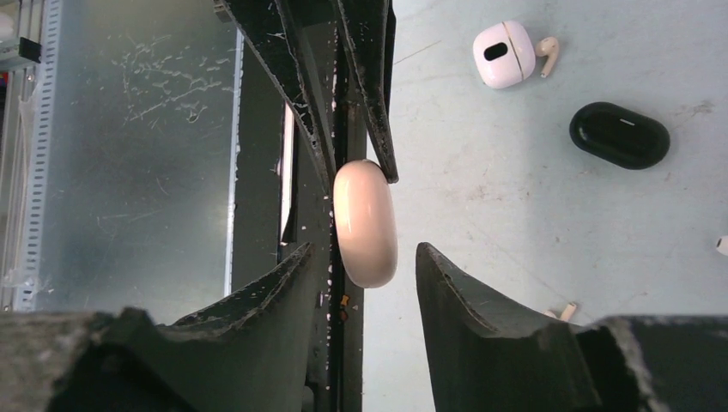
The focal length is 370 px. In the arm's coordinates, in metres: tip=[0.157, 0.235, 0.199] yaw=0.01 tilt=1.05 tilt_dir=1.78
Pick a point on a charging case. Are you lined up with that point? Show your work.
Charging case: at (504, 55)
Spot straight below the gripper: (365, 250)
Offset right in the picture ≈ 0.062 m
Offset up in the picture ≈ 0.159 m
Picture right, in the arm's axes = (cos(yaw), sin(yaw)) = (cos(0.01), sin(0.01)) = (1.000, 0.010)
Picture up, in the arm's axes = (-sin(yaw), cos(yaw)) = (-0.010, 1.000)
Move = offset right × picture right + offset up × picture up = 0.062 × (1.000, 0.010) + 0.159 × (-0.010, 1.000) = (0.060, 0.160) m
Goal = tip + move = (0.157, 0.235) + (0.060, 0.160) = (0.217, 0.395) m
Length of the move = √(0.060² + 0.160²) = 0.171 m
Lined up (within 0.02 m)? 0.171 ≥ 0.02, so no
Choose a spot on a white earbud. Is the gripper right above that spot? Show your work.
White earbud: at (547, 46)
Spot straight below the gripper: (365, 250)
Offset right in the picture ≈ 0.096 m
Offset up in the picture ≈ 0.166 m
Picture right, in the arm's axes = (cos(yaw), sin(yaw)) = (cos(0.01), sin(0.01)) = (1.000, 0.010)
Picture up, in the arm's axes = (-sin(yaw), cos(yaw)) = (-0.010, 1.000)
Move = offset right × picture right + offset up × picture up = 0.096 × (1.000, 0.010) + 0.166 × (-0.010, 1.000) = (0.094, 0.167) m
Goal = tip + move = (0.157, 0.235) + (0.094, 0.167) = (0.251, 0.402) m
Length of the move = √(0.094² + 0.167²) = 0.192 m
Lined up (within 0.02 m)? 0.192 ≥ 0.02, so no
